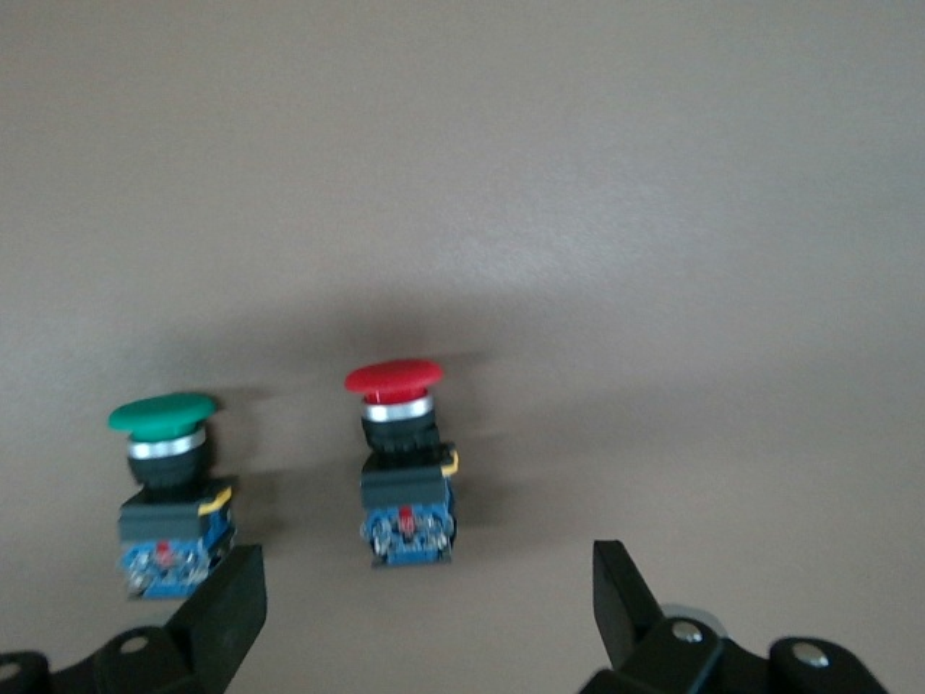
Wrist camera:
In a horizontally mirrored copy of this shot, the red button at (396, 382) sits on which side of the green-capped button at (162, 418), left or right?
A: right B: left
B
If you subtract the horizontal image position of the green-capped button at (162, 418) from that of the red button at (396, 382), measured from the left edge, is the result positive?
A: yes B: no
A
